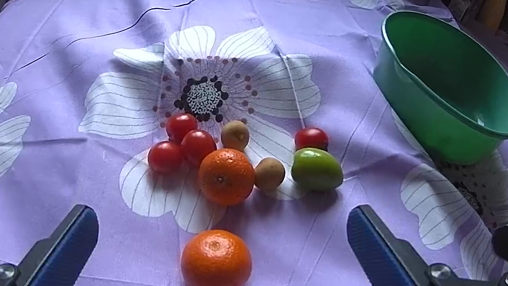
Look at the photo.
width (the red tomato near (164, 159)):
3cm
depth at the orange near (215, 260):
16cm
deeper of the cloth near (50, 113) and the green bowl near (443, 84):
the green bowl
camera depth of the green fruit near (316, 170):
22cm
